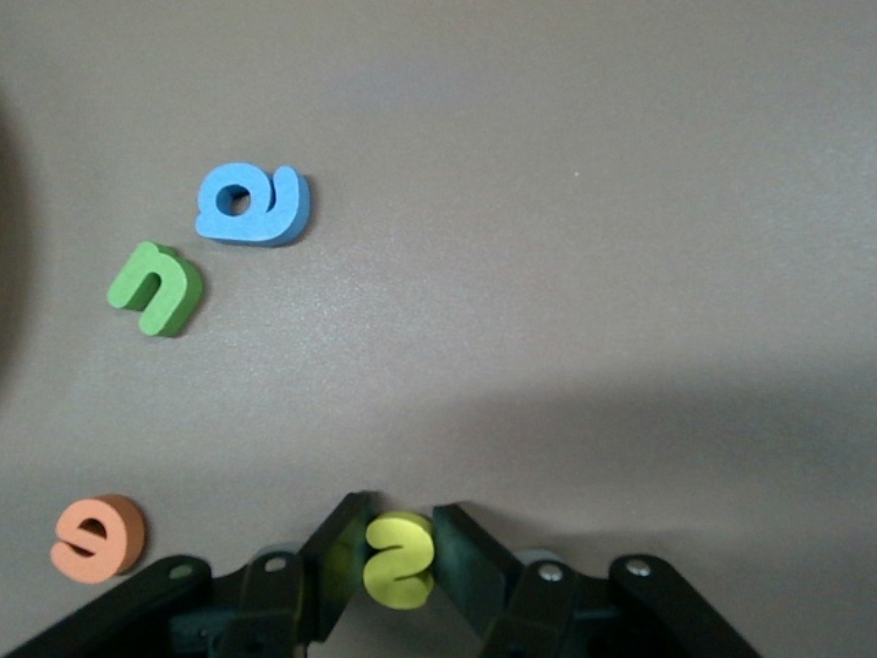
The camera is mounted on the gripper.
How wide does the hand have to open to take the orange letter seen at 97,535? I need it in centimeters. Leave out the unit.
3

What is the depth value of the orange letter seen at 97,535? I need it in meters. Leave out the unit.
0.16

